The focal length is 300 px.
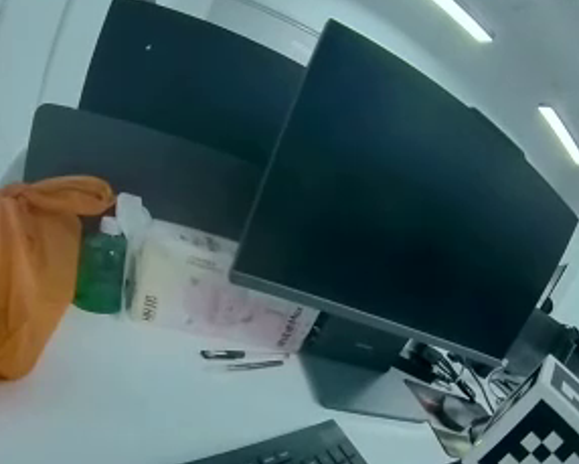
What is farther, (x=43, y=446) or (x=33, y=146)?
(x=33, y=146)

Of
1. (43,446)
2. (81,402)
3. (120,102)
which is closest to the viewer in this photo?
(43,446)

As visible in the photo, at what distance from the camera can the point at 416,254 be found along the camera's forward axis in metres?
0.401

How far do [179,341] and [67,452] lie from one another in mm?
220

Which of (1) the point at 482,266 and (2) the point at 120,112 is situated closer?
(1) the point at 482,266

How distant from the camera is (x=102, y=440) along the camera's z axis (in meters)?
0.190

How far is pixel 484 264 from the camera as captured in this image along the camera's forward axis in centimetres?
43.2

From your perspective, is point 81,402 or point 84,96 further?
point 84,96

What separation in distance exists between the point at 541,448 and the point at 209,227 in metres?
0.457

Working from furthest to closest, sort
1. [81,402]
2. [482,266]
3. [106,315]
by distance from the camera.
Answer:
1. [482,266]
2. [106,315]
3. [81,402]

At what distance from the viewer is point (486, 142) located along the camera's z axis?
0.394 m

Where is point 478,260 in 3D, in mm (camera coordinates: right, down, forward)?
(283, 29, 427)

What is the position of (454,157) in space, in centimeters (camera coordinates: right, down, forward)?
(21.0, -10.5, 38.6)

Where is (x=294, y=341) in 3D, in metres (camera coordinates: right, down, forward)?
(0.009, 0.172, 0.465)

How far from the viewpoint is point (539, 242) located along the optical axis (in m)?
0.450

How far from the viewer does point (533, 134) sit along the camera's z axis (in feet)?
11.700

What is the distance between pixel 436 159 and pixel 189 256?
33.2 centimetres

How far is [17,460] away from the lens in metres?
0.136

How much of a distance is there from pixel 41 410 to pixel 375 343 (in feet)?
1.602

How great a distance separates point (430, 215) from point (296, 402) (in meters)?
0.300

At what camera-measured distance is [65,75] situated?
89.0 cm

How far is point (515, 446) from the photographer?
11.5cm

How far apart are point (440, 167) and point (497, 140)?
10.6 centimetres
